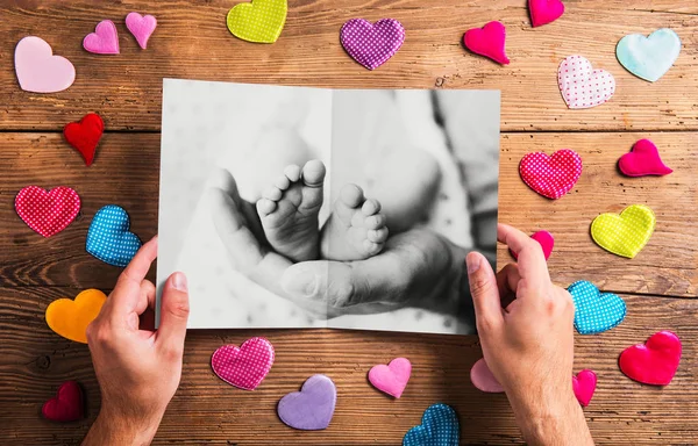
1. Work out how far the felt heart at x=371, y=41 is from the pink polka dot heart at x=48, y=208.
0.330 metres.
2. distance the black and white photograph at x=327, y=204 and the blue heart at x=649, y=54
0.325 metres.
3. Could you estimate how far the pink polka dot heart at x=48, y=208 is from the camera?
0.877 metres.
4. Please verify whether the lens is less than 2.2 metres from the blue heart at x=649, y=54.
Yes.
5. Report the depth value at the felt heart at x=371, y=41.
0.879 metres.
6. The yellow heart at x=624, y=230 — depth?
0.880 metres.
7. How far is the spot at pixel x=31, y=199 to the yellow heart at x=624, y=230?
0.537 metres.
